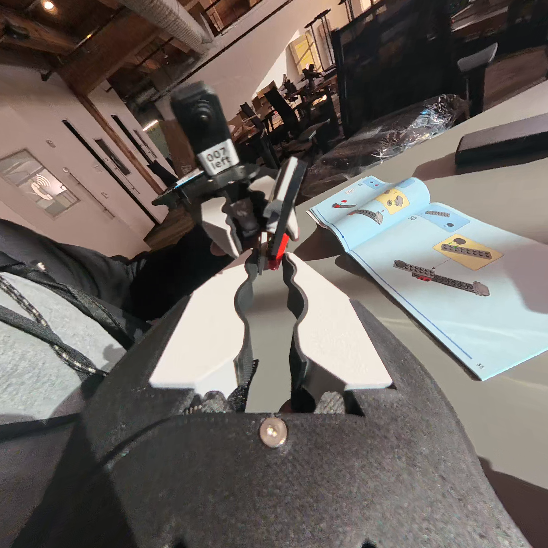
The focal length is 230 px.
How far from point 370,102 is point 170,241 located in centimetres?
366.1

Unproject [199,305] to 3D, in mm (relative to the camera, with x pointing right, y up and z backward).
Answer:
(-29, -12, -90)

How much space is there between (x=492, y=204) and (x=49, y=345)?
1.601 ft

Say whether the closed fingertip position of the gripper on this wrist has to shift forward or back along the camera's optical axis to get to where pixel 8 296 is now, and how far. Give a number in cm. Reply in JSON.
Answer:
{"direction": "forward", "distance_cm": 7.0}

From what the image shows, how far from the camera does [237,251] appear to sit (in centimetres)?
16.6

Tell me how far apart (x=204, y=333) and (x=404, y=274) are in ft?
0.78

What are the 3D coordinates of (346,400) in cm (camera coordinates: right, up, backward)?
(2.0, -3.5, -6.4)

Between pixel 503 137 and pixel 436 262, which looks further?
pixel 503 137

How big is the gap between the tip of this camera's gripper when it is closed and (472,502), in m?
0.13

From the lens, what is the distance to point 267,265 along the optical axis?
14.3cm

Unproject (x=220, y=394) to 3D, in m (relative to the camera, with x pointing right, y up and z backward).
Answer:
(-0.014, -0.033, -0.062)

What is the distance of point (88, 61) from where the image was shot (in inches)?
165.35

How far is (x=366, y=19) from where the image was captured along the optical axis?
3.204 feet

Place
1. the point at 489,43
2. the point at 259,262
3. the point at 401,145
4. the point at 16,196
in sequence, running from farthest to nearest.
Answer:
1. the point at 16,196
2. the point at 489,43
3. the point at 401,145
4. the point at 259,262

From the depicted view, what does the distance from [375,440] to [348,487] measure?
0.036ft

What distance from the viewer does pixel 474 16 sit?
38.47 inches

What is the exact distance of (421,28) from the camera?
35.19 inches

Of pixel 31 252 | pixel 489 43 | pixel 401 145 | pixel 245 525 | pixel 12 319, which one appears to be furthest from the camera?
pixel 489 43

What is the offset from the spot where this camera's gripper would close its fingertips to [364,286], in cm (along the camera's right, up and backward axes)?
(10.5, -2.9, -11.1)

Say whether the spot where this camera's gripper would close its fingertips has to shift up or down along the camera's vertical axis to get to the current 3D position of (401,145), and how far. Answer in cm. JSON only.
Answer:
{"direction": "up", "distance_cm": 39.9}

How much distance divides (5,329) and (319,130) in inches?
49.30

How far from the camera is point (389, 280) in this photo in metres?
0.25

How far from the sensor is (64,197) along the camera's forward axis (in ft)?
11.26

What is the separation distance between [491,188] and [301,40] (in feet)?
22.39

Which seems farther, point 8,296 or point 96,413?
point 8,296

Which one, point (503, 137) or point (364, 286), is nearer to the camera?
point (364, 286)

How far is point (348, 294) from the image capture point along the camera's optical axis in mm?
266
